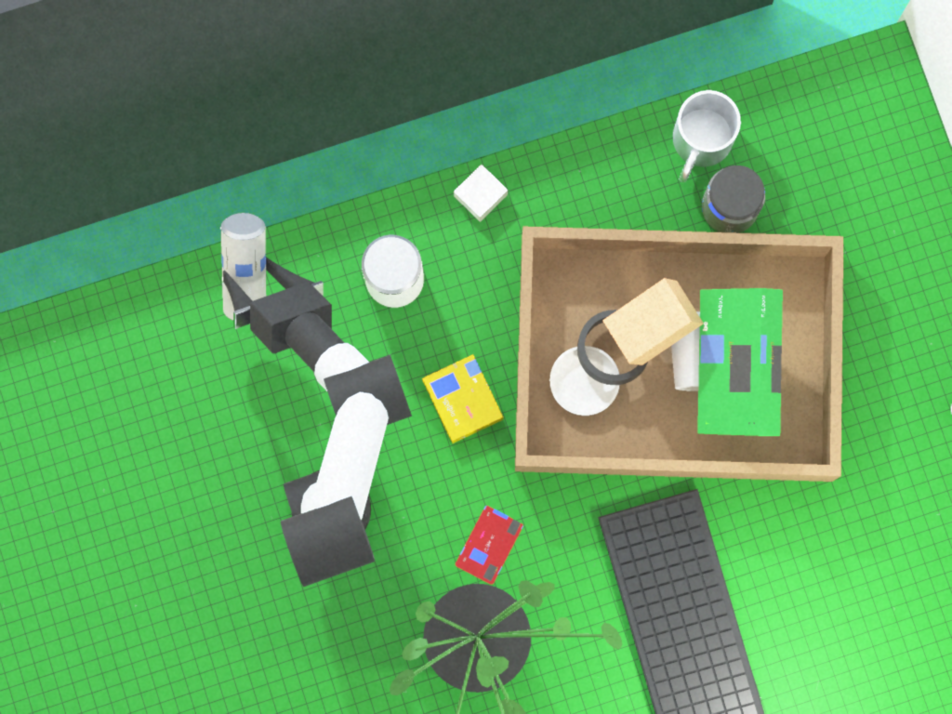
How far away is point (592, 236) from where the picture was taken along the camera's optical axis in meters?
2.954

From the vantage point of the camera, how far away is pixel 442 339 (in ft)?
9.884

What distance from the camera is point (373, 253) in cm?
291.7

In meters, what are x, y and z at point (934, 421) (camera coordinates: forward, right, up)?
(2.995, 0.580, -0.082)

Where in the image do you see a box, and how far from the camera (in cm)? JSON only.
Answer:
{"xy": [740, 362], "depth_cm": 288.1}

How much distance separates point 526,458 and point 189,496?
43.3 cm

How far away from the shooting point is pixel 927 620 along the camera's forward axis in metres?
2.959

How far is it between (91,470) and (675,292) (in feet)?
2.523

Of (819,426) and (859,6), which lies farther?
(859,6)

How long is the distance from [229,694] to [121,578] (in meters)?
0.199

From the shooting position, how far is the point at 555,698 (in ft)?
9.672

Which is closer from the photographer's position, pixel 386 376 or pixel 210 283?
pixel 386 376

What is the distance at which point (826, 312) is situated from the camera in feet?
9.788

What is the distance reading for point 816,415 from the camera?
2994 mm

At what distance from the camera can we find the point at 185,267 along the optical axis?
9.934 feet

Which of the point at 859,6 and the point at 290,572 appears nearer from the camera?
the point at 290,572

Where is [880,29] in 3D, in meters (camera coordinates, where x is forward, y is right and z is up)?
(3.067, 0.525, 0.425)

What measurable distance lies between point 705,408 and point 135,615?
75.7 cm
